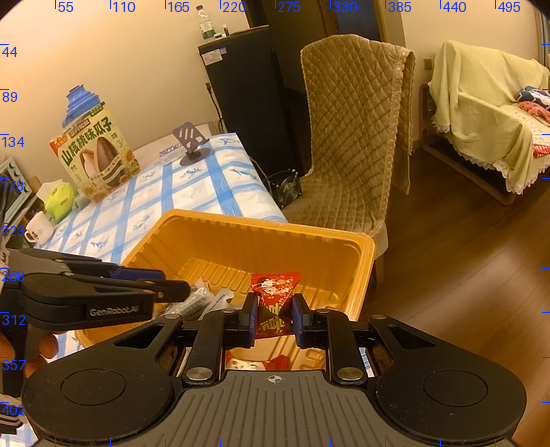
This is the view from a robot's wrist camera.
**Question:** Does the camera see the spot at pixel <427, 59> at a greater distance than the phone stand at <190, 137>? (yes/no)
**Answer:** Yes

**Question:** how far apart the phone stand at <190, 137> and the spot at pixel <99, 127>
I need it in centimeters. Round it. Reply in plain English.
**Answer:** Straight line: 28 centimetres.

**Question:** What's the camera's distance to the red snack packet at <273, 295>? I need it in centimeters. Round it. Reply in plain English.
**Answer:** I'd say 14 centimetres.

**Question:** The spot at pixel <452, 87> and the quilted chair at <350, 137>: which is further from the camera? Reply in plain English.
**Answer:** the spot at pixel <452, 87>

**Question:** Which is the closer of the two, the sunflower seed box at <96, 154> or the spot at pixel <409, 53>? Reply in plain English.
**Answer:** The spot at pixel <409, 53> is closest.

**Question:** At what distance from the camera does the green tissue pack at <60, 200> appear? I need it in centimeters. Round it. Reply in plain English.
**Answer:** 65 centimetres, roughly.

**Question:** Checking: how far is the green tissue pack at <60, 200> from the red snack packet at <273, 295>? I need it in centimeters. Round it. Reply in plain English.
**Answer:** I'd say 90 centimetres.

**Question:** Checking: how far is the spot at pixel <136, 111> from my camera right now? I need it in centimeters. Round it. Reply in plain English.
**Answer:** Somewhere near 109 centimetres.

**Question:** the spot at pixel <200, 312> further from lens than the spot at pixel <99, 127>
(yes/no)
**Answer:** No

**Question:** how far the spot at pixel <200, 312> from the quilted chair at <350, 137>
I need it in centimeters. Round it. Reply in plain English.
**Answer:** That's roughly 68 centimetres.

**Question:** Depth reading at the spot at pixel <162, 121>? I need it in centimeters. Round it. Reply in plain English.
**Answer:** Maybe 117 centimetres.

